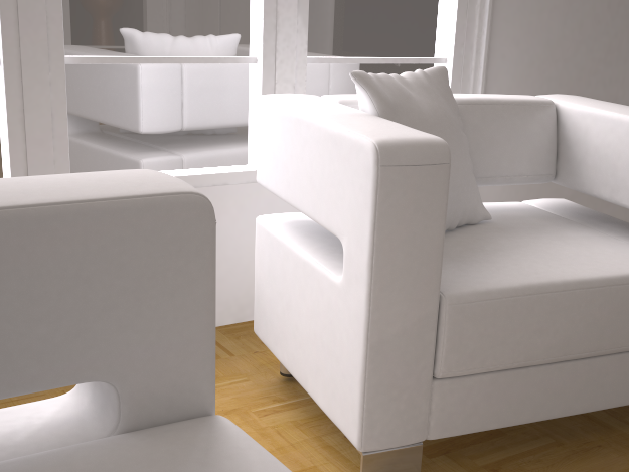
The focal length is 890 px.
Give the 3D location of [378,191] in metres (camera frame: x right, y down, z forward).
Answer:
(0.13, -0.09, 1.83)

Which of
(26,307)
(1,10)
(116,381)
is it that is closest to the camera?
(26,307)

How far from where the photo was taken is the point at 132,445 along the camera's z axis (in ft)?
4.02

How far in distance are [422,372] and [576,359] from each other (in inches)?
17.4

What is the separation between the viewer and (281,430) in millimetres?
2359

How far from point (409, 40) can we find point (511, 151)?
0.80m

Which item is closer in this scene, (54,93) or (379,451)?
(379,451)

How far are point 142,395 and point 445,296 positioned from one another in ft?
2.87

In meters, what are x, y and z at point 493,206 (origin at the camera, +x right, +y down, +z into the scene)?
(0.56, -0.09, 2.78)

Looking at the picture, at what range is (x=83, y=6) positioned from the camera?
262 centimetres

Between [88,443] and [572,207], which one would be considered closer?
[88,443]

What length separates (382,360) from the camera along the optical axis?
76.5 inches

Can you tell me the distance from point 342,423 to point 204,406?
30.8 inches

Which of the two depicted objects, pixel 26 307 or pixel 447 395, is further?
pixel 447 395

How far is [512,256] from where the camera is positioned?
7.34 ft

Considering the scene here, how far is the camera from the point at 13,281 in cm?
114

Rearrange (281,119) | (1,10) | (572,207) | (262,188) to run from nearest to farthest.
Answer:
(281,119), (1,10), (572,207), (262,188)

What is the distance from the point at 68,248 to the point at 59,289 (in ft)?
0.18

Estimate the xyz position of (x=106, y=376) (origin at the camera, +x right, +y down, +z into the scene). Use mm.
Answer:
(-288, 195, 1244)

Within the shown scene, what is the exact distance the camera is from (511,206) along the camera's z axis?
9.16ft

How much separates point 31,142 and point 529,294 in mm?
1467

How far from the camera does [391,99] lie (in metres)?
2.25

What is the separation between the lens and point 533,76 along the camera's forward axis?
3.55 metres
